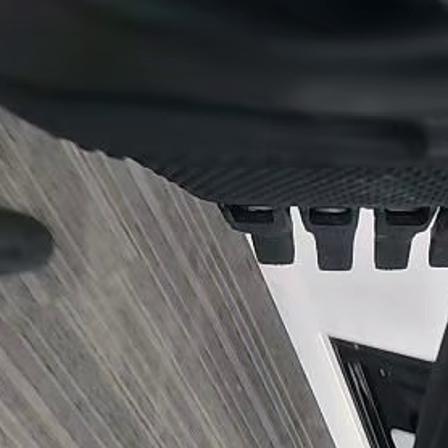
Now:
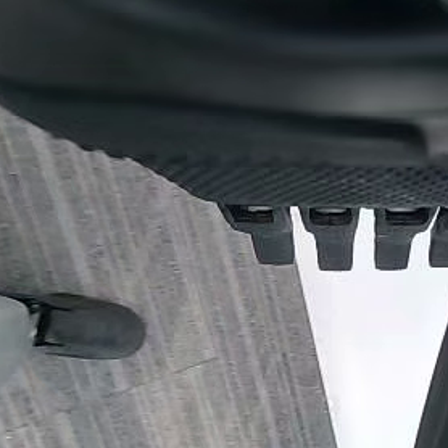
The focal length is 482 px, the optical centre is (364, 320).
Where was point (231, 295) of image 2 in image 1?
[141, 189]
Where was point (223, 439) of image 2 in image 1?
[167, 339]
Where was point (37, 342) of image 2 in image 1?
out of view
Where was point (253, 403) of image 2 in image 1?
[192, 301]
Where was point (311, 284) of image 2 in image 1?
hidden
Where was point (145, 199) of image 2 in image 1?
hidden
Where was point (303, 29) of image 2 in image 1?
on the gripper
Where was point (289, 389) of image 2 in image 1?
[226, 281]
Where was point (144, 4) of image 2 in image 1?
on the gripper
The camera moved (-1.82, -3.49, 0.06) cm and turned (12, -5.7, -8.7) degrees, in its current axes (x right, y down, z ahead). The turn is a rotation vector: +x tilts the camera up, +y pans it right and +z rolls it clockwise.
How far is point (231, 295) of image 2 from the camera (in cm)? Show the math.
Same point in image 1: (141, 189)
Lens distortion: small
Corrected for the turn = (141, 189) rotated by (-12, 5.7, 8.7) degrees = (217, 270)
Disparity in y = 270 - 295 = -25 px
Pixels from centre = 270 - 320 = -50 px
Depth = (focal length * move down - pixels from centre * move ahead) / disparity = (482 * (-3.49) - (-50) * 0.06) / (-25) = (-1682.18 - (-3)) / (-25) = -1679.18 / (-25) = 67.2 cm
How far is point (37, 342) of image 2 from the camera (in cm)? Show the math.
Same point in image 1: out of view, so can't triangulate
Depth by eye ~ 50.9 cm
